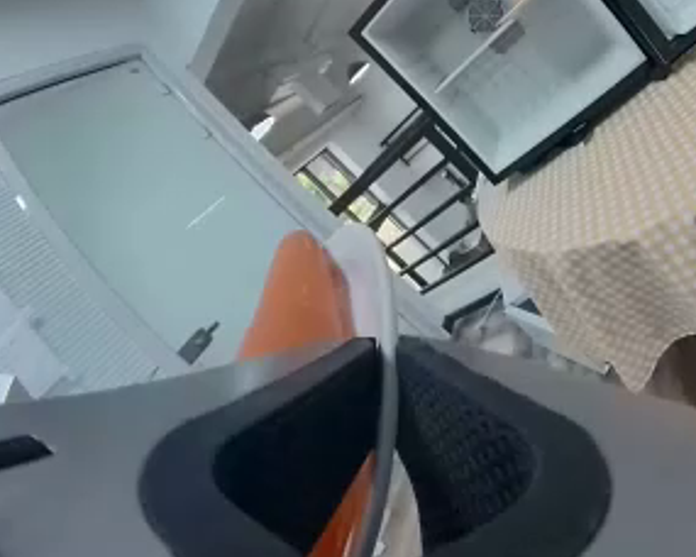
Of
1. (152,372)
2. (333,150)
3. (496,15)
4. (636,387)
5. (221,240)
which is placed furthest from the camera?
(333,150)

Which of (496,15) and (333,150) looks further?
(333,150)

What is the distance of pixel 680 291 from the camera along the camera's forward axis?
36.7 cm

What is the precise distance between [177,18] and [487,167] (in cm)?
203.4

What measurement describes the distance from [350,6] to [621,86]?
4748mm

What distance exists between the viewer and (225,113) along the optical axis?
72.80 inches

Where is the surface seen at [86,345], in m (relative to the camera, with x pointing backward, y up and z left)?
(-1.192, -0.275, 0.890)

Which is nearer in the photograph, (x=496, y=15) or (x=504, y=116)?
(x=496, y=15)

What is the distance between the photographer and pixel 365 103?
4.654 metres

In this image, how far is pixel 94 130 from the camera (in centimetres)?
144.7

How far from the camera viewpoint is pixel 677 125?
1.226ft

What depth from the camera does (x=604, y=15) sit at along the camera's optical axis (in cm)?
44.3

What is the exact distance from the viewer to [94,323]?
48.51 inches

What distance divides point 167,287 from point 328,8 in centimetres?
410.7

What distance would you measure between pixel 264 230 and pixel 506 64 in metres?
1.392

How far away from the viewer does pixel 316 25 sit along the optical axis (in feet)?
12.792

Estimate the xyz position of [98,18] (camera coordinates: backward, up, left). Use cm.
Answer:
(-155.2, 135.6, 149.2)

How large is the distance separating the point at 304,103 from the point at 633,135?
4523 mm

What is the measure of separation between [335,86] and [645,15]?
4665 millimetres

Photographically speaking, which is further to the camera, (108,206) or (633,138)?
(108,206)

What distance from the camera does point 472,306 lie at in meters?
1.973

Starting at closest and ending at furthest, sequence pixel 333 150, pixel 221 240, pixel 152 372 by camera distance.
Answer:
pixel 152 372, pixel 221 240, pixel 333 150

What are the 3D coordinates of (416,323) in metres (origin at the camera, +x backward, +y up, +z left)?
(-2.048, -0.254, -0.368)
